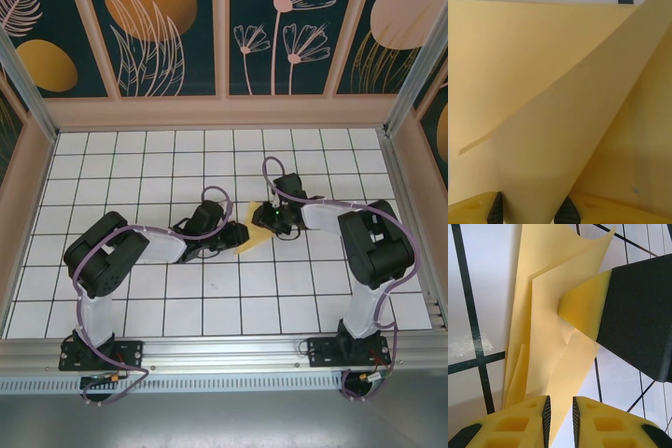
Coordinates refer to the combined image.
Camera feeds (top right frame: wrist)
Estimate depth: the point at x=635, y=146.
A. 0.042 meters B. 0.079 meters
B.
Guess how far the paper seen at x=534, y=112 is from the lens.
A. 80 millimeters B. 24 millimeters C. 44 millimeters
A.
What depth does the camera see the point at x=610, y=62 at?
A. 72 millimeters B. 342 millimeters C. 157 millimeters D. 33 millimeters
A.
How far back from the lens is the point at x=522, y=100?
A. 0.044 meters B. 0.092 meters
B.
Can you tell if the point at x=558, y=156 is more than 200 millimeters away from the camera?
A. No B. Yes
A.
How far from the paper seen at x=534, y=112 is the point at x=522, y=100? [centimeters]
1.4 centimeters
